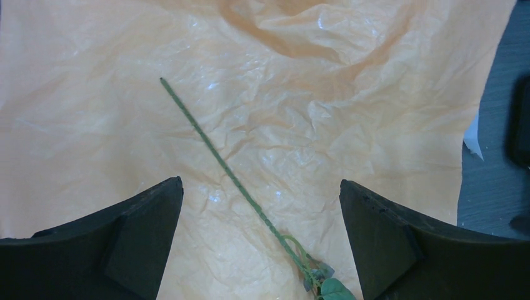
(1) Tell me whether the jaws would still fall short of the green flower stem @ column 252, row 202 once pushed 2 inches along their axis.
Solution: yes
